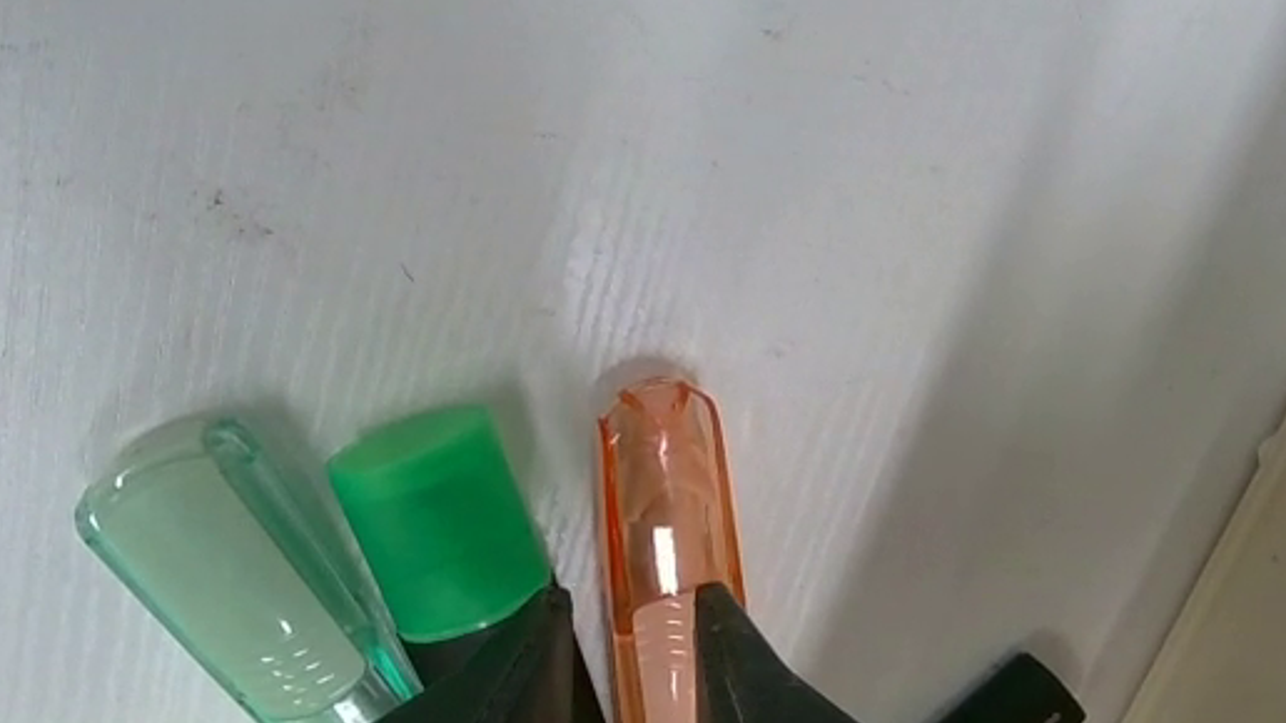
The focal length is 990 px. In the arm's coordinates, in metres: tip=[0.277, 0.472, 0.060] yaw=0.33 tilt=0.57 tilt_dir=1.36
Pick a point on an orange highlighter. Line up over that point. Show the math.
Orange highlighter: pixel (671, 542)
Spot straight below the gripper: (597, 547)
Offset right in the picture: about 0.011 m
Offset up in the picture: about 0.002 m
Picture right, in the arm's axes = (cos(yaw), sin(yaw)) = (cos(0.33), sin(0.33)) = (0.946, 0.324)
Picture up, in the arm's axes = (-sin(yaw), cos(yaw)) = (-0.324, 0.946)
Move = offset right * picture right + offset up * picture up = 0.011 * (0.946, 0.324) + 0.002 * (-0.324, 0.946) = (0.010, 0.005) m
Target = tip + move = (0.277, 0.472) + (0.010, 0.005) = (0.287, 0.477) m
Length of the move = sqrt(0.010^2 + 0.005^2) = 0.011 m
Lined up already (within 0.02 m)? 0.011 < 0.02, so yes
